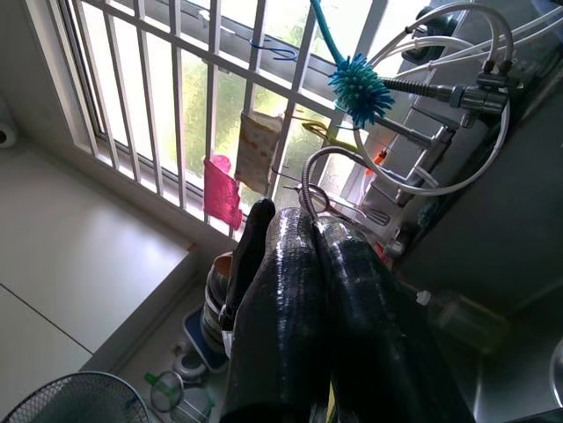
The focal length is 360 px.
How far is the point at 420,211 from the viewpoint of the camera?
2.208 ft

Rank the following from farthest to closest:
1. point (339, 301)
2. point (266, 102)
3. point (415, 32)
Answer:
1. point (266, 102)
2. point (415, 32)
3. point (339, 301)

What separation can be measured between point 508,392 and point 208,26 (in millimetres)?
929

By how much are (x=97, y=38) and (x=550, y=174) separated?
1114 millimetres

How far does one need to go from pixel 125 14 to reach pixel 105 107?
0.368 meters

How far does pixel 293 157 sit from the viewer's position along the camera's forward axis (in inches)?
33.79

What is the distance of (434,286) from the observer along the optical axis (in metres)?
0.741

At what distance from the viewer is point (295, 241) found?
7.1 centimetres

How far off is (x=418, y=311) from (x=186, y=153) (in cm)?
112.5

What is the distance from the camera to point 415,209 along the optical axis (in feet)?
2.295

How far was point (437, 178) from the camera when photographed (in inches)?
24.14

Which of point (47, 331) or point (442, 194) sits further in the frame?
point (47, 331)

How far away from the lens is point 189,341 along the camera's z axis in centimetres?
131.4

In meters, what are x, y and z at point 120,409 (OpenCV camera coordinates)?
(-0.403, 0.512, 0.865)

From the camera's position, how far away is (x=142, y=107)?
1.070 m

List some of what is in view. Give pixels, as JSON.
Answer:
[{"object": "dark handle", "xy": [249, 256]}]

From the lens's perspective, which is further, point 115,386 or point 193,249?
point 193,249

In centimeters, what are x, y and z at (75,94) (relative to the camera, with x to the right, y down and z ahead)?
(-70.4, -38.3, 117.9)
